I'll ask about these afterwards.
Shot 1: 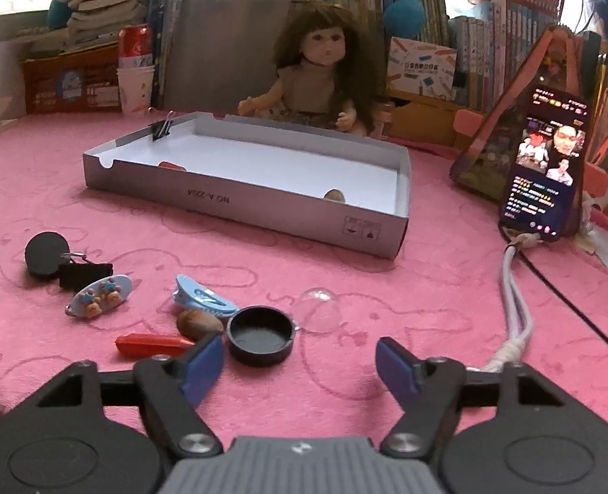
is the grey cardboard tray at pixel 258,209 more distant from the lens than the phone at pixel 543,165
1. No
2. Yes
1

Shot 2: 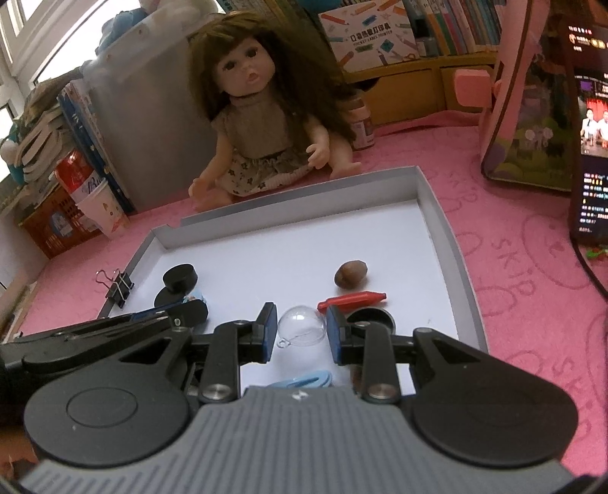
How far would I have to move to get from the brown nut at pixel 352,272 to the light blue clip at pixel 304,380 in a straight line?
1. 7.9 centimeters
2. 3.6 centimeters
1

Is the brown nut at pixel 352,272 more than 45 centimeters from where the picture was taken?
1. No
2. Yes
1

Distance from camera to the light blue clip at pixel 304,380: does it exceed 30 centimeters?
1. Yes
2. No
2

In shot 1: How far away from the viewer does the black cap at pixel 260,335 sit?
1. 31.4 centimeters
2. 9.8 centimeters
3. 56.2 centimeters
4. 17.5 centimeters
4

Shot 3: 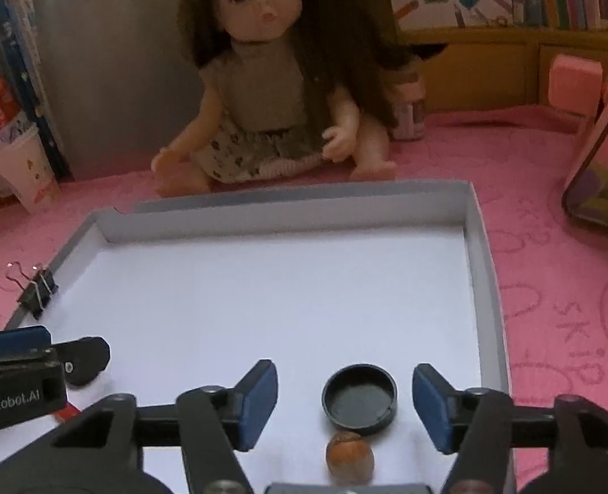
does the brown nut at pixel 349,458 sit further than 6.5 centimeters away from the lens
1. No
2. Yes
2

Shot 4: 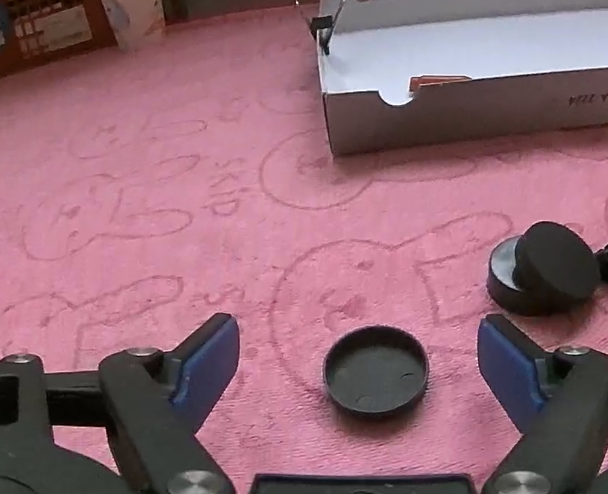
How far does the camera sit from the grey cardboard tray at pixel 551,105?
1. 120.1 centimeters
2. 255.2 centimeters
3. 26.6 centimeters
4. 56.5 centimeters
3

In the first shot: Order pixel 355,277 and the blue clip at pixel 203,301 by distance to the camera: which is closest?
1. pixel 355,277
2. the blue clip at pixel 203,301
2

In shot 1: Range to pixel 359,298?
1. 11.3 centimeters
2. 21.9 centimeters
2

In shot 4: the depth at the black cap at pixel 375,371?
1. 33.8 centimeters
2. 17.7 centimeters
2

